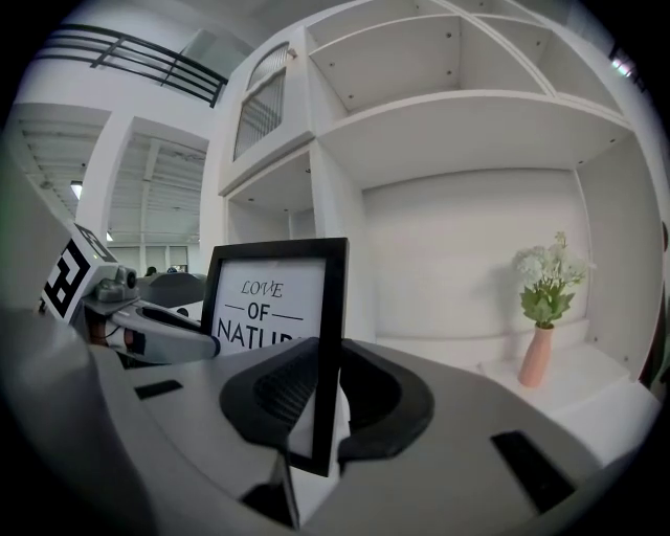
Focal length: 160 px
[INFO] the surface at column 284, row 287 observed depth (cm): 12.5
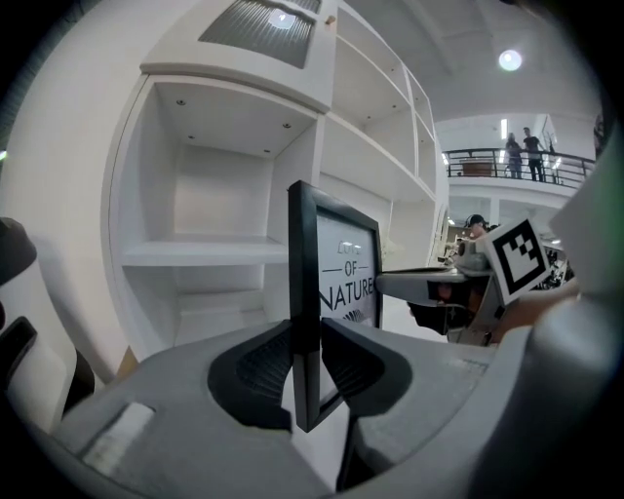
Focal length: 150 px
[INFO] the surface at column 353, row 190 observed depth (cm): 60.1
